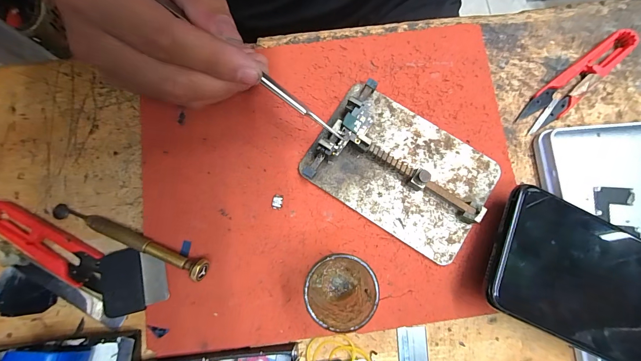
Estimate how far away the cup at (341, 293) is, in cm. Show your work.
Edges: (341, 253), (341, 333)
True size ≈ 4.5 cm
Apparent size = 333 − 253 = 80 px
Focal length ≈ 290 px
Depth = focal length × true size ÷ apparent size = 290 × 4.5 ÷ 80 = 16.3 cm
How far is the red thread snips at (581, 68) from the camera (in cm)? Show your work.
Edges: (515, 122), (633, 29)
True size ≈ 10.8 cm
Apparent size = √((633 − 515)² + (122 − 29)²) = 150 px
Depth = focal length × true size ÷ apparent size = 290 × 10.8 ÷ 150 = 20.9 cm
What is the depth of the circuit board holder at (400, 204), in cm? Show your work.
Edges: (329, 119), (479, 222)
True size ≈ 12.1 cm
Apparent size = √((479 − 329)² + (222 − 119)²) = 182 px
Depth = focal length × true size ÷ apparent size = 290 × 12.1 ÷ 182 = 19.3 cm
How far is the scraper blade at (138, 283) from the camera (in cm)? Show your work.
Edges: (99, 283), (168, 283)
True size ≈ 4.5 cm
Apparent size = 168 − 99 = 69 px
Depth = focal length × true size ÷ apparent size = 290 × 4.5 ÷ 69 = 18.9 cm
